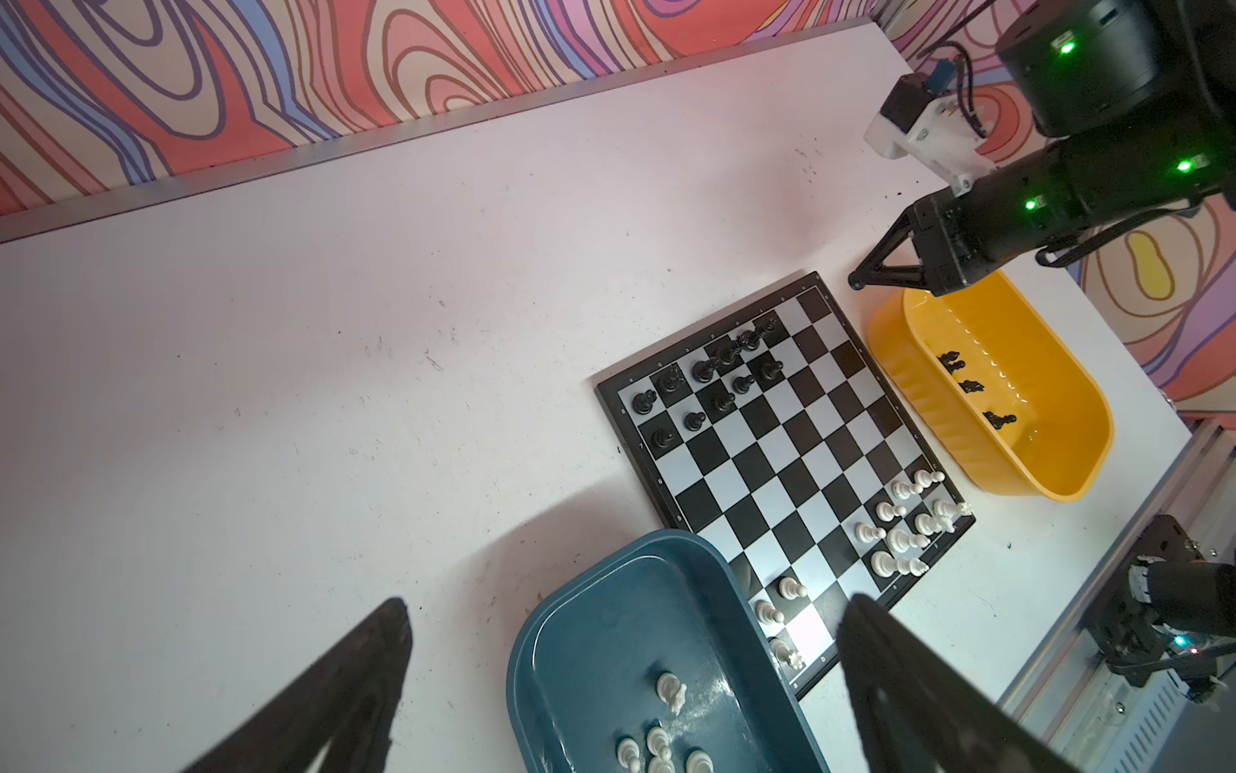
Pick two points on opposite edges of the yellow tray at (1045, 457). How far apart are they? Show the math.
Real size ~ 17.2 cm
Opposite edges: (938, 437), (1058, 339)
Apparent size = sqrt((1058 - 938)**2 + (437 - 339)**2) = 155 px
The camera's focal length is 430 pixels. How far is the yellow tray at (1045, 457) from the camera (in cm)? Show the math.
Depth = focal length * real size / apparent size = 430 * 17.2 / 155 = 47.7 cm
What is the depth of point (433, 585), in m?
0.32
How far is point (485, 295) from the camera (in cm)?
39.7
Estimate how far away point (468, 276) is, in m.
0.40
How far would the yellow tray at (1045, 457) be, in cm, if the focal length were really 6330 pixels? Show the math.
Depth = focal length * real size / apparent size = 6330 * 17.2 / 155 = 702.4 cm
